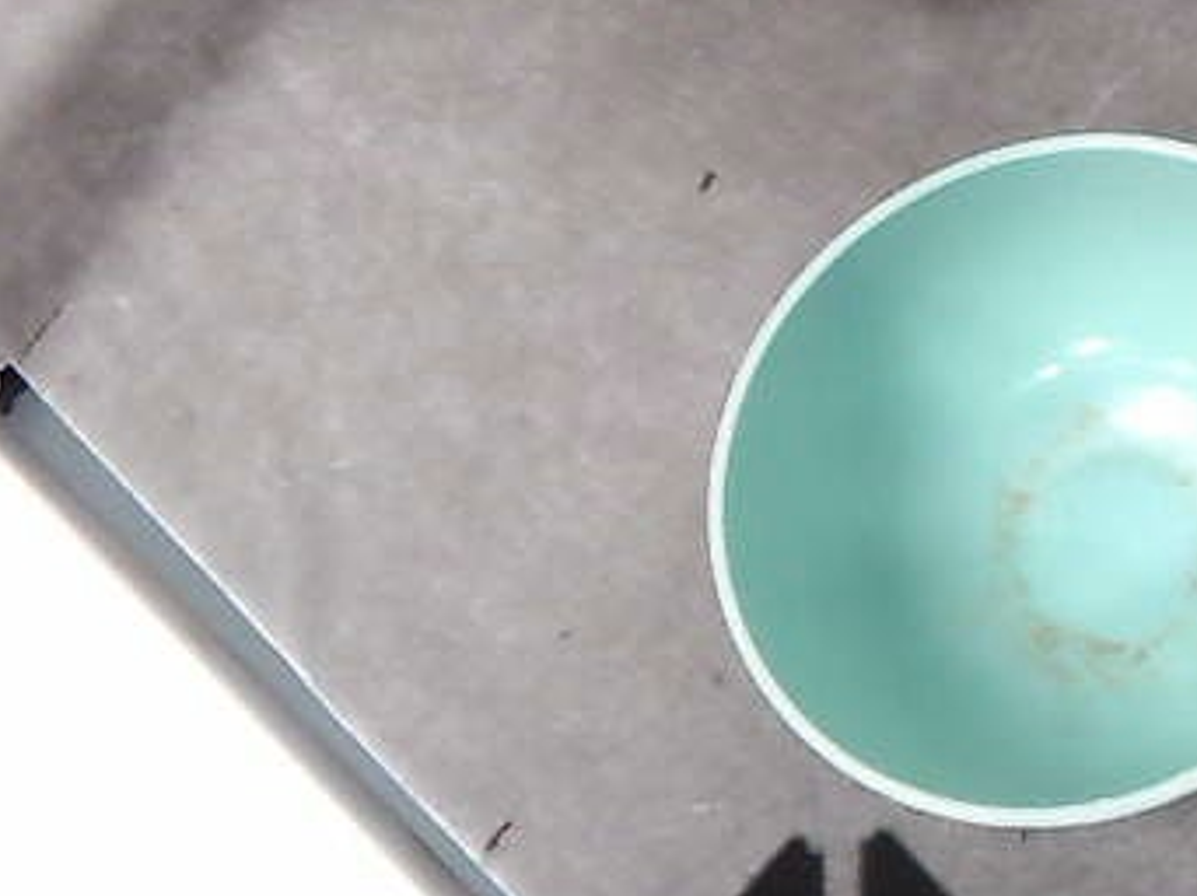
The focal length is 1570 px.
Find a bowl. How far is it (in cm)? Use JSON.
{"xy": [1065, 460], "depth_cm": 31.6}
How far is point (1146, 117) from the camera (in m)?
0.334
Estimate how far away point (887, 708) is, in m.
0.281
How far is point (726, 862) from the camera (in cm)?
32.0
